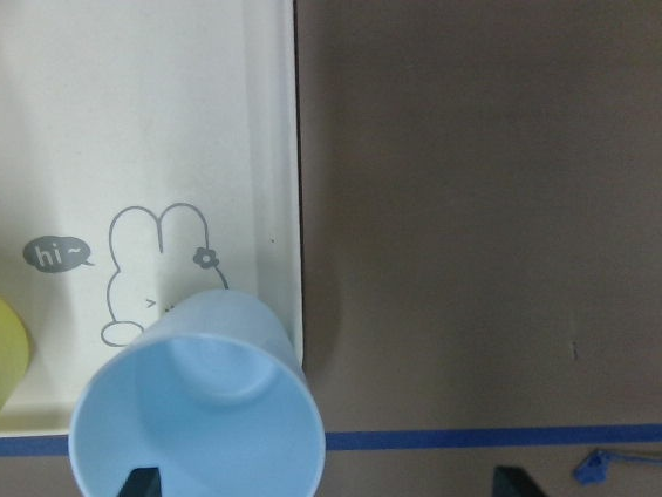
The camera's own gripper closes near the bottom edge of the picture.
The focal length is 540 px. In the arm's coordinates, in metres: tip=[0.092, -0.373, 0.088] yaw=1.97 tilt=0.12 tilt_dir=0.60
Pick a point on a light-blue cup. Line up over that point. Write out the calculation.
Light-blue cup: at (205, 401)
Spot straight below the gripper: (329, 462)
Offset right in the picture ≈ -0.049 m
Offset up in the picture ≈ -0.014 m (as if seen from straight overhead; perspective puts the point's pixel above the landing spot)
Picture right, in the arm's axes = (cos(yaw), sin(yaw)) = (cos(1.97), sin(1.97)) = (-0.389, 0.921)
Picture up, in the arm's axes = (-sin(yaw), cos(yaw)) = (-0.921, -0.389)
Move = offset right · picture right + offset up · picture up = -0.049 · (-0.389, 0.921) + (-0.014) · (-0.921, -0.389) = (0.032, -0.040) m
New position = tip + move = (0.092, -0.373) + (0.032, -0.040) = (0.124, -0.413) m
Distance to move = √(0.032² + (-0.040)²) = 0.051 m
Lined up before the move (within 0.02 m)? 0.051 ≥ 0.02, so no
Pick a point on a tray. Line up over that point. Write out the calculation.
Tray: at (106, 145)
Spot straight below the gripper: (329, 462)
Offset right in the picture ≈ -0.083 m
Offset up in the picture ≈ 0.098 m
Picture right, in the arm's axes = (cos(yaw), sin(yaw)) = (cos(1.97), sin(1.97)) = (-0.389, 0.921)
Picture up, in the arm's axes = (-sin(yaw), cos(yaw)) = (-0.921, -0.389)
Move = offset right · picture right + offset up · picture up = -0.083 · (-0.389, 0.921) + 0.098 · (-0.921, -0.389) = (-0.058, -0.115) m
New position = tip + move = (0.092, -0.373) + (-0.058, -0.115) = (0.034, -0.488) m
Distance to move = √((-0.058)² + (-0.115)²) = 0.129 m
Lined up before the move (within 0.02 m)? 0.129 ≥ 0.02, so no
